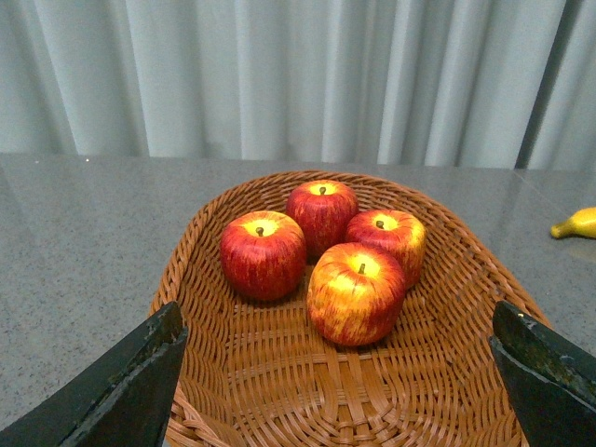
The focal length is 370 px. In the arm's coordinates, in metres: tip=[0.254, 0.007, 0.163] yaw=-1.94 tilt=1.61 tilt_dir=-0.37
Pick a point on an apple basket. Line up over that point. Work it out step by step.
Apple basket: at (200, 279)
Where the gripper would land: below the image
Offset right in the image ≈ -0.080 m
Offset up in the image ≈ 0.151 m
Image right, in the arm's axes = (cos(yaw), sin(yaw)) = (cos(-1.94), sin(-1.94)) = (-0.361, -0.933)
Image up, in the arm's axes = (-sin(yaw), cos(yaw)) = (0.933, -0.361)
Move = offset right · image right + offset up · image up = -0.080 · (-0.361, -0.933) + 0.151 · (0.933, -0.361) = (0.170, 0.020) m
New position = tip + move = (0.254, 0.007) + (0.170, 0.020) = (0.424, 0.027) m
Distance to move = √(0.170² + 0.020²) = 0.171 m
Lined up already (within 0.02 m)? 0.171 ≥ 0.02, so no
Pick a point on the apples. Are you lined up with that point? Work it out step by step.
Apples: at (357, 291)
Where the gripper would land: below the image
Offset right in the image ≈ 0.032 m
Offset up in the image ≈ 0.114 m
Image right, in the arm's axes = (cos(yaw), sin(yaw)) = (cos(-1.94), sin(-1.94)) = (-0.361, -0.933)
Image up, in the arm's axes = (-sin(yaw), cos(yaw)) = (0.933, -0.361)
Move = offset right · image right + offset up · image up = 0.032 · (-0.361, -0.933) + 0.114 · (0.933, -0.361) = (0.095, -0.071) m
New position = tip + move = (0.254, 0.007) + (0.095, -0.071) = (0.349, -0.064) m
Distance to move = √(0.095² + (-0.071)²) = 0.119 m
Lined up (within 0.02 m)? 0.119 ≥ 0.02, so no
